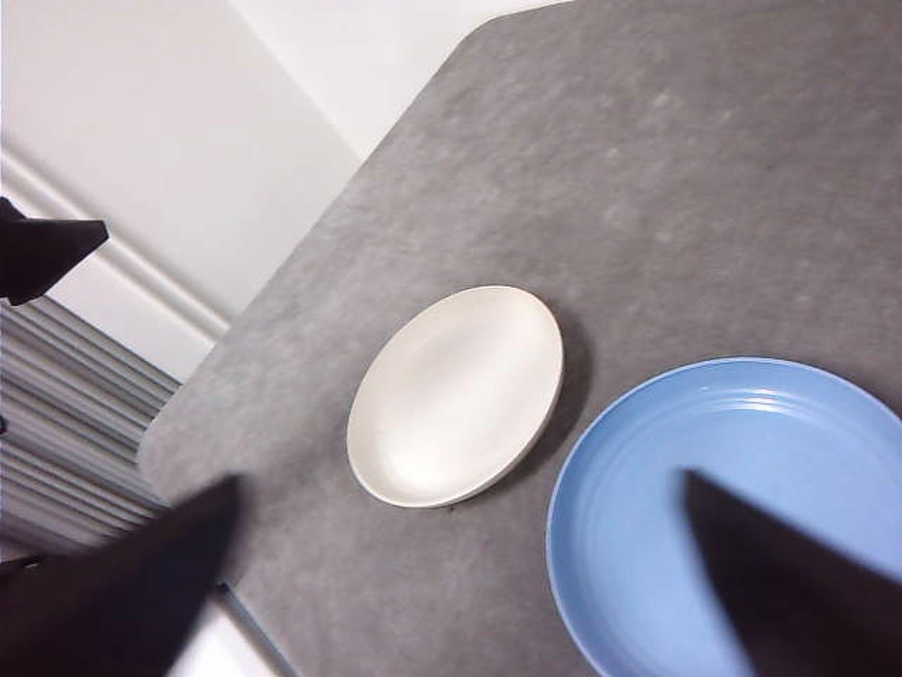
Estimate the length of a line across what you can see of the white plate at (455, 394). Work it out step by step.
Physical size ≈ 19.4 cm
Edges: (372, 494), (541, 301)
Size in pixels = √((541 - 372)² + (494 - 301)²) = 257 px
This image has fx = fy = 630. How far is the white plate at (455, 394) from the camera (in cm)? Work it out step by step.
Depth = focal length × physical size / size in pixels = 630 × 19.4 / 257 = 47.6 cm
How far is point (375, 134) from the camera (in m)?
1.45
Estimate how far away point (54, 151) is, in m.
1.15
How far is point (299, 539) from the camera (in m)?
0.53
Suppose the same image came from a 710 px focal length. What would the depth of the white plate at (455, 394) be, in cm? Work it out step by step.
Depth = focal length × physical size / size in pixels = 710 × 19.4 / 257 = 53.6 cm
